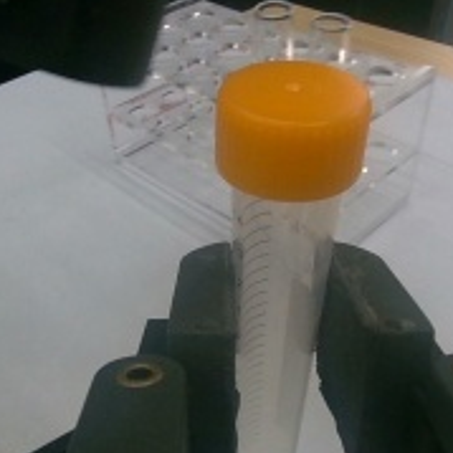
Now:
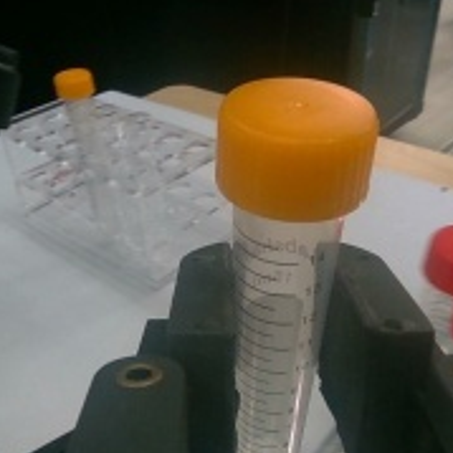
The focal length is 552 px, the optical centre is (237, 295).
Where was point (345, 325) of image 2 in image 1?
on the gripper
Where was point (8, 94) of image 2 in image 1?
moved
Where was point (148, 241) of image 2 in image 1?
hidden
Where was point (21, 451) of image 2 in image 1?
out of view
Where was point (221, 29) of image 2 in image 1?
out of view
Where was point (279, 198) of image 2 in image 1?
moved
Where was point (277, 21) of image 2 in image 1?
out of view
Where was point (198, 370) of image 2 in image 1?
on the gripper
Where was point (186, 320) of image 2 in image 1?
on the gripper
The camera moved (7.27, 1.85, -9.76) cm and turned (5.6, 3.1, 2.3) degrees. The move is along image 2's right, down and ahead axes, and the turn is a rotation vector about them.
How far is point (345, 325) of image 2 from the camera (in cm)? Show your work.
In image 1: it moves with the camera, so can't triangulate
Depth by eye ≈ 8.5 cm
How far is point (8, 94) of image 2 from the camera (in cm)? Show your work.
In image 1: it moved, so can't triangulate
Depth by eye ≈ 21.3 cm
